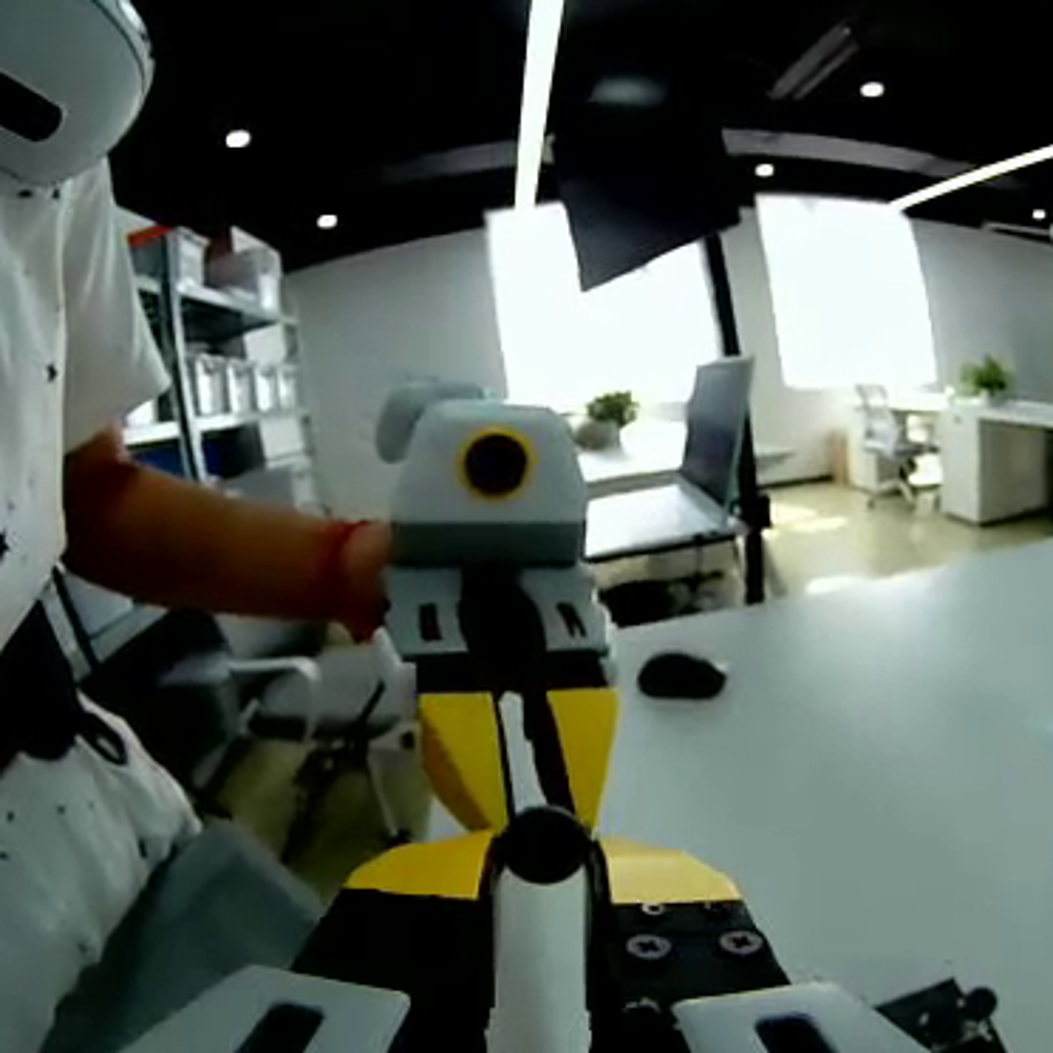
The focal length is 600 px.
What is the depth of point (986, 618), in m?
0.624
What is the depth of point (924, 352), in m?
4.090
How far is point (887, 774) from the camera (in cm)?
42.1
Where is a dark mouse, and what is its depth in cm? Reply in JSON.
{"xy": [675, 672], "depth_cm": 62.2}
